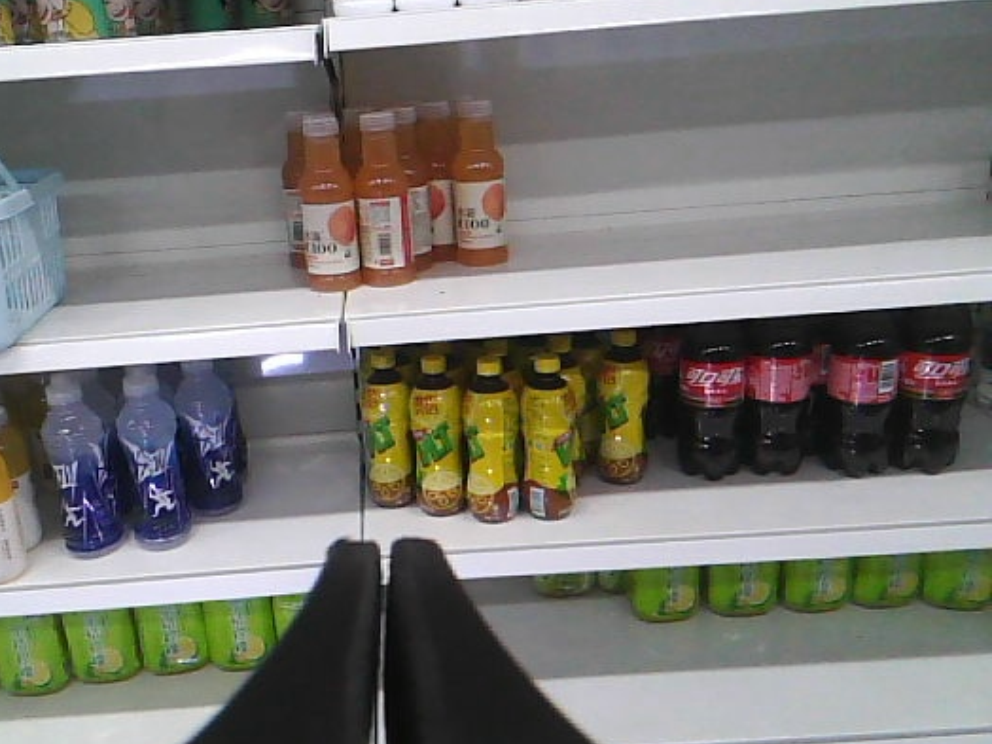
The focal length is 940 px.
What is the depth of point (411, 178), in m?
1.105
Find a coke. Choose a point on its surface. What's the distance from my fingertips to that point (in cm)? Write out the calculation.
Where the fingertips would meet: at (383, 605), depth ≈ 12.0 cm
Coke: at (712, 354), depth ≈ 115.6 cm
Ahead = object depth − fingertip depth = 115.6 − 12.0 = 103.6 cm
Right of the fingertips ≈ 40.5 cm
Down from the fingertips ≈ -5.0 cm
Straight-line distance = √(ahead² + right² + down²) = √(103.6² + 40.5² + (-5.0)²) = 111.3 cm
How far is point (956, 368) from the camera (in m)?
1.131
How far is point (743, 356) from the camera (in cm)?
116.2
